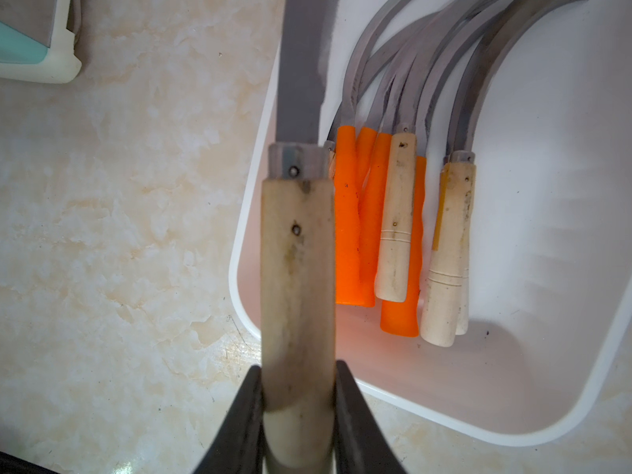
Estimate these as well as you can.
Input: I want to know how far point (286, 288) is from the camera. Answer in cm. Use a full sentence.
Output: From where the picture was taken, point (286, 288) is about 7.2 cm away.
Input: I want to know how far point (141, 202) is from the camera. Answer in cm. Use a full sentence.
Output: From where the picture was taken, point (141, 202) is about 30.7 cm away.
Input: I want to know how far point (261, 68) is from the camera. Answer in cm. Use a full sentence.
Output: From where the picture was taken, point (261, 68) is about 27.7 cm away.
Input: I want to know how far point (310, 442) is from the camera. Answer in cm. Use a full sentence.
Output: From where the picture was taken, point (310, 442) is about 7.3 cm away.
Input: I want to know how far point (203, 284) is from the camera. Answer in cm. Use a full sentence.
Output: From where the picture was taken, point (203, 284) is about 29.6 cm away.
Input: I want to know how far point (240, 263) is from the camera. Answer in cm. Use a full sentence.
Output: From where the picture was taken, point (240, 263) is about 21.3 cm away.
